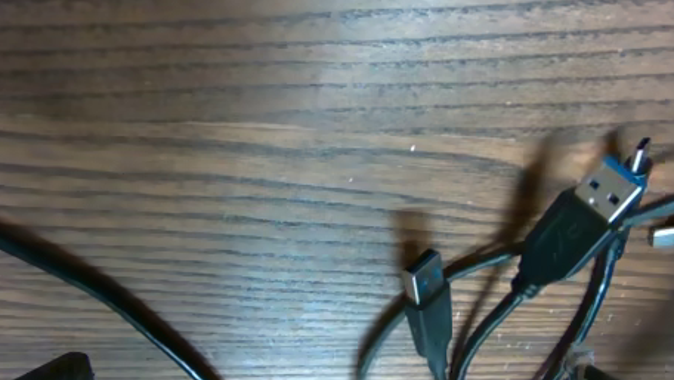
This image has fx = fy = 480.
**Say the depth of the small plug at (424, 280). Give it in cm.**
14.8 cm

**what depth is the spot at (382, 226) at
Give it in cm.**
14.6 cm

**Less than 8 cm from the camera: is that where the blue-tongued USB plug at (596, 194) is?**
No

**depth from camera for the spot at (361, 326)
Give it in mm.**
161 mm

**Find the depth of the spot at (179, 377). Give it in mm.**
161 mm

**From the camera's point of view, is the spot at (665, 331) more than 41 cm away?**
No

